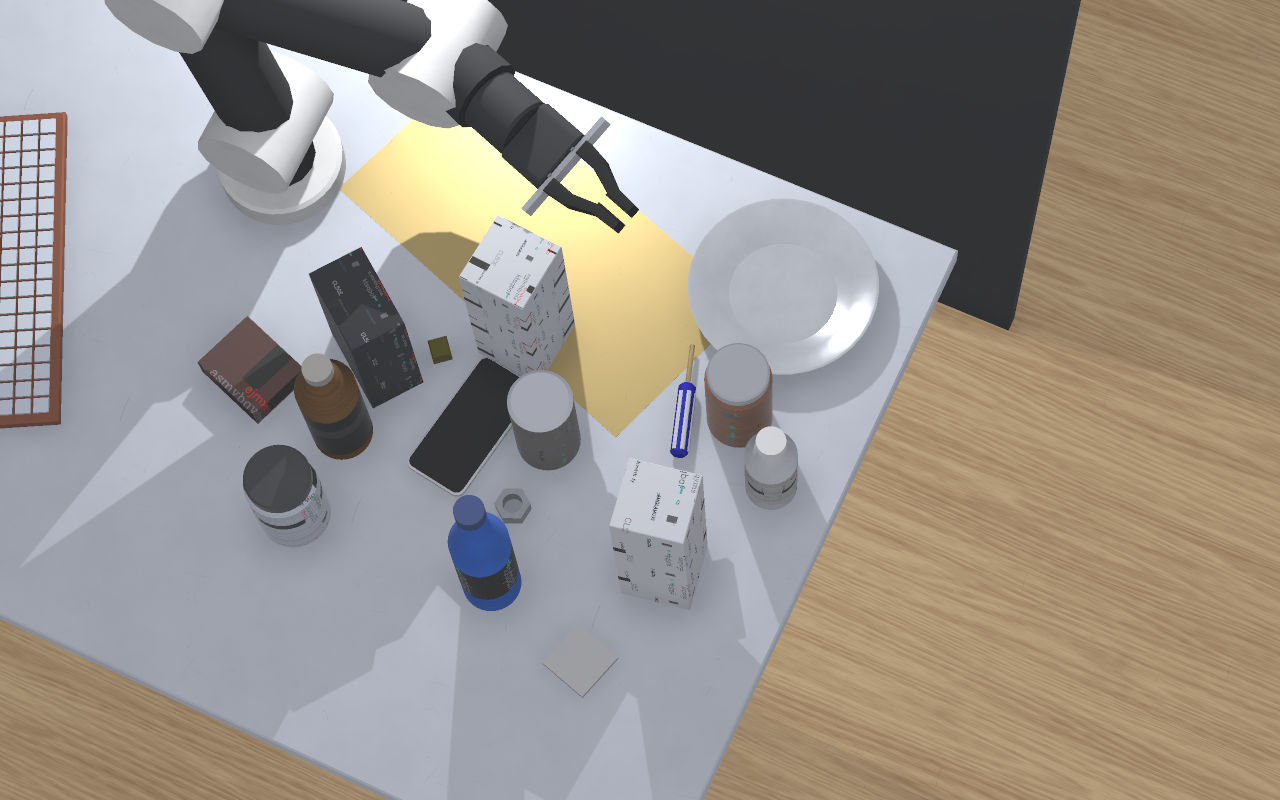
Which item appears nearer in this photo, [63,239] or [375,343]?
[375,343]

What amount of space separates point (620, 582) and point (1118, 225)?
1345 mm

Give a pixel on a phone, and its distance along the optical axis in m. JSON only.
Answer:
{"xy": [466, 429], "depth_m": 2.881}

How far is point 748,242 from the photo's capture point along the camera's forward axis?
9.649ft

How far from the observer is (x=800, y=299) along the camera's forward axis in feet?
9.580

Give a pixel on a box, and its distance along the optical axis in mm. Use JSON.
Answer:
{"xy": [251, 369], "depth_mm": 2893}

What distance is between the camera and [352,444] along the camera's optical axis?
2852 mm

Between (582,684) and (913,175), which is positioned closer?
(582,684)

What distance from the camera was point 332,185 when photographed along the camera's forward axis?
116.68 inches

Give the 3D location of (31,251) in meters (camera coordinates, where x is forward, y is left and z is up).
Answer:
(2.965, 0.645, 0.157)

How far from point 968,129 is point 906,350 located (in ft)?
1.718

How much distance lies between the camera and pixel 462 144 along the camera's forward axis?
300.6cm

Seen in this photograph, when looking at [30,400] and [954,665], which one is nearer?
[30,400]

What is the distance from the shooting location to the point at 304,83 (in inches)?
112.89

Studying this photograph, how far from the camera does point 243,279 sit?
116.58 inches

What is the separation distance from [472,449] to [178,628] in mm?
348

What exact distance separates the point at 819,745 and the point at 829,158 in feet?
2.486

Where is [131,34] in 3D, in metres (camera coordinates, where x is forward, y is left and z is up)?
(3.072, 0.559, 0.402)

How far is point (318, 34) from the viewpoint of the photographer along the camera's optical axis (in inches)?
105.91
